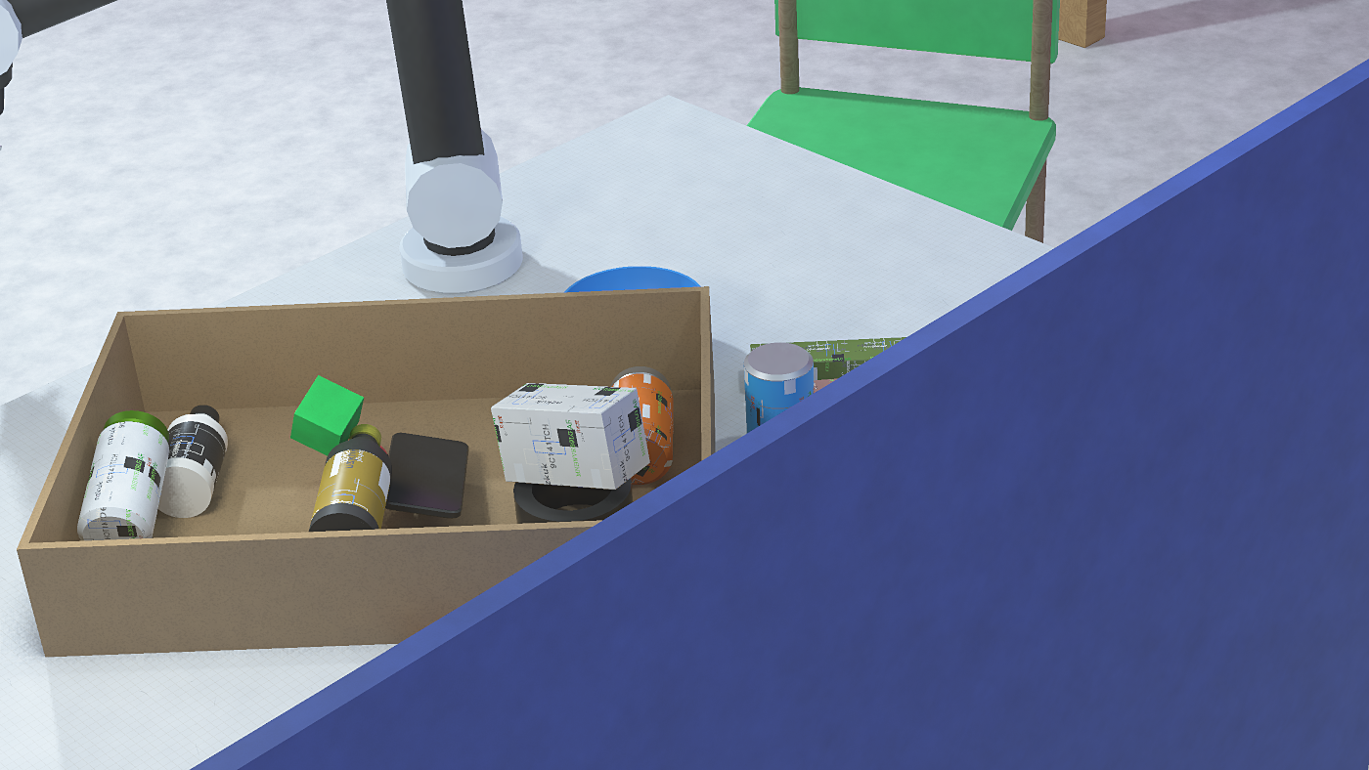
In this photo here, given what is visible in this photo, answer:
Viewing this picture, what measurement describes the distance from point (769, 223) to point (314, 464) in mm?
657

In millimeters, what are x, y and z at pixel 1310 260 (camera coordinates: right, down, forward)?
(548, -109, 1948)

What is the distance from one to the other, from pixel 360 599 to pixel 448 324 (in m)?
0.396

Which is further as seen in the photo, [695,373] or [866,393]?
[695,373]

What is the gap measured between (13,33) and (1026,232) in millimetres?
1620

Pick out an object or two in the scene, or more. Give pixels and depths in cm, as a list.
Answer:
- block [326,415]: 205.6 cm
- phone [427,475]: 211.2 cm

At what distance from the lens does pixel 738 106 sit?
4.387 meters

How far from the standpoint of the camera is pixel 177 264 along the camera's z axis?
3961 millimetres

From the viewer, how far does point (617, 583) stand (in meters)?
1.420

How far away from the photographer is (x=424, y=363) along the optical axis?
2.278 metres

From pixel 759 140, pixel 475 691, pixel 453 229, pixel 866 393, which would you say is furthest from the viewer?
pixel 759 140

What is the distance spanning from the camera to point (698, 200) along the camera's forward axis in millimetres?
2647

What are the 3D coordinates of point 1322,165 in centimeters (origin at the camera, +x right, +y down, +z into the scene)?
(54.4, -18.7, 189.9)

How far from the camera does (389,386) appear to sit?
90.29 inches

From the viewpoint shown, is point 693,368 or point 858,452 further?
point 693,368

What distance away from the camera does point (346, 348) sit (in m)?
2.268

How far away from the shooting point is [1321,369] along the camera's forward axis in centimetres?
204.4

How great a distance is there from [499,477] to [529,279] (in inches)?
15.39
